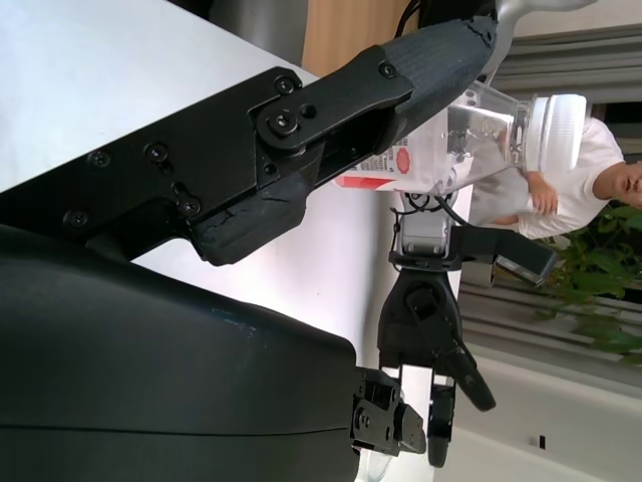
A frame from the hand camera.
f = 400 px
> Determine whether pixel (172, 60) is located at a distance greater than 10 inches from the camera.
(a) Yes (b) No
b
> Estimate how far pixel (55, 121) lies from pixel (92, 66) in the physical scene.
2.9 centimeters.
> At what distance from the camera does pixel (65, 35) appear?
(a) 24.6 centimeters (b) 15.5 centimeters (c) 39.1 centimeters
b
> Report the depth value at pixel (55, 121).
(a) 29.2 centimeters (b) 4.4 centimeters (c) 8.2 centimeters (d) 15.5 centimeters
d
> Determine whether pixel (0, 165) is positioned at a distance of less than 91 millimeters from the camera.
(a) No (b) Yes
a
